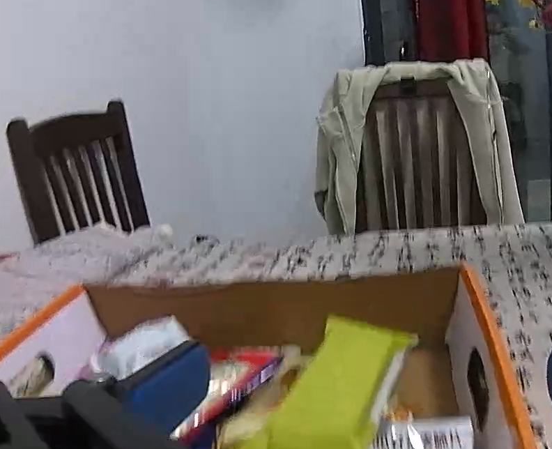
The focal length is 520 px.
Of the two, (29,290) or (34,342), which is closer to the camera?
(34,342)

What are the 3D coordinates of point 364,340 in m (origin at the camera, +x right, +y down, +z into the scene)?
(0.045, 0.061, 0.266)

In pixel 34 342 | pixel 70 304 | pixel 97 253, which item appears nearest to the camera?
pixel 34 342

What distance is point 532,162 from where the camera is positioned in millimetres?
1982

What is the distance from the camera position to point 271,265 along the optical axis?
0.621m

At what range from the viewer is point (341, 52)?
6.244 ft

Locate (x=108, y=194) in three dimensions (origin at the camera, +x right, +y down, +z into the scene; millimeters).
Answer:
(-415, -71, 1227)

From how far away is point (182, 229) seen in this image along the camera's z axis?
163.8 cm

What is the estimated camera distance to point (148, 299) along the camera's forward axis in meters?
0.423

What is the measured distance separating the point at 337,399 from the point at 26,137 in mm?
947

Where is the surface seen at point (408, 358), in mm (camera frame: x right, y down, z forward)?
(98, 102, 374)

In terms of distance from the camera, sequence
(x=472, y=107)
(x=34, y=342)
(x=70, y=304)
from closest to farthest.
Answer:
(x=34, y=342) → (x=70, y=304) → (x=472, y=107)

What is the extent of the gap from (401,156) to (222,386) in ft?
3.820

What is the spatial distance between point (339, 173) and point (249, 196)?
0.643 meters

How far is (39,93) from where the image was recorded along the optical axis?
102.7 centimetres

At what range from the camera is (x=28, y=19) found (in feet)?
3.196

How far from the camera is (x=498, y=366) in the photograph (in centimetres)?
23.4

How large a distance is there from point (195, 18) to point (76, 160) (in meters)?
0.885

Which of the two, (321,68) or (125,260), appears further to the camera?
(321,68)

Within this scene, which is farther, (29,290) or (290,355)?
(29,290)

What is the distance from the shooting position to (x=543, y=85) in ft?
6.184

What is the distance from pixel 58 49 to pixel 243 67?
0.906 metres
